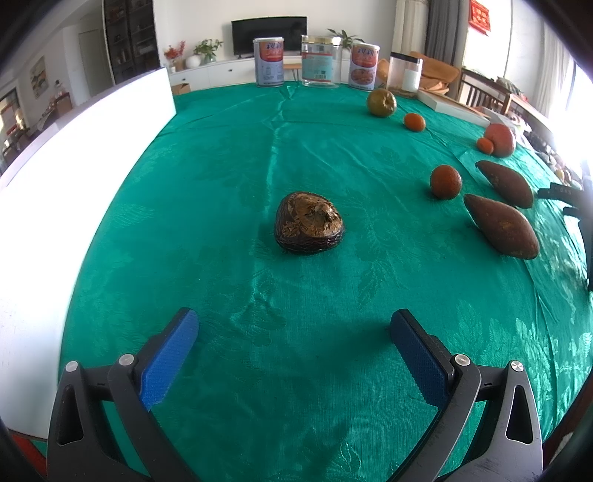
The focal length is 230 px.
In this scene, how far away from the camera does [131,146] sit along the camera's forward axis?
0.20 metres

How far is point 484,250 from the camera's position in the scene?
140 mm

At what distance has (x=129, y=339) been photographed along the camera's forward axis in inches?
3.93

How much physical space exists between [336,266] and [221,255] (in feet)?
0.23

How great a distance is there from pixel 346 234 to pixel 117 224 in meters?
0.19

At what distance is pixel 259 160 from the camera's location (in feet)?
0.68

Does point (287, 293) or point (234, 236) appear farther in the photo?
point (234, 236)

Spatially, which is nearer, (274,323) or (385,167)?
(274,323)

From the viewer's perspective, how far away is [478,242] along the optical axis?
145 mm

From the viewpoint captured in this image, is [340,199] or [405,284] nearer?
[405,284]

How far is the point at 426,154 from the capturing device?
230mm

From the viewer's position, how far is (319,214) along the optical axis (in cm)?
12.5

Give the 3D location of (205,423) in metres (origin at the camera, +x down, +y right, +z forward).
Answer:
(0.083, -0.041, 0.077)

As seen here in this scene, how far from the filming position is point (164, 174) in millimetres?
200

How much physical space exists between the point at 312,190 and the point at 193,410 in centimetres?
16.7

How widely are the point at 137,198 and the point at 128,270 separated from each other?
0.08m

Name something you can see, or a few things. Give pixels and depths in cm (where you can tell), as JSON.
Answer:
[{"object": "red apple", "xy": [501, 139]}, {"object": "green-brown round fruit", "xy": [381, 103], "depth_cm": 27.6}, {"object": "small orange", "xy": [484, 145]}, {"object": "glass jar", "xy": [321, 61]}, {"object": "green tablecloth", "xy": [222, 156], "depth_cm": 21.4}]

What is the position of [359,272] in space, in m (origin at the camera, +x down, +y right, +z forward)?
(0.016, 0.039, 0.130)
